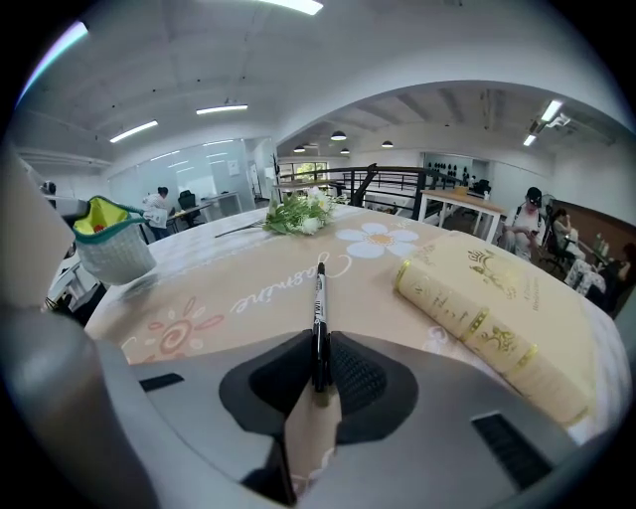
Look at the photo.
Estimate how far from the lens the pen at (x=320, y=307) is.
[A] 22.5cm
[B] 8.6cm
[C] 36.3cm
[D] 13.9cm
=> [D]
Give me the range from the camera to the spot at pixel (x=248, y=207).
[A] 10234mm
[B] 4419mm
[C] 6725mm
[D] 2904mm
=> [B]
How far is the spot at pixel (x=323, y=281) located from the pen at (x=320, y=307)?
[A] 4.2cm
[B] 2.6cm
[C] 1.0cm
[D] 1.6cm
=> [A]
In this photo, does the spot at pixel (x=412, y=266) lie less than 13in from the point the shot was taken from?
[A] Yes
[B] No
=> [A]
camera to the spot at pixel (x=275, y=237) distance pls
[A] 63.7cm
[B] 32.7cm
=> [B]
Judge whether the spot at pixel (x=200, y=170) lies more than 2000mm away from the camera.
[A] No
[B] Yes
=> [B]
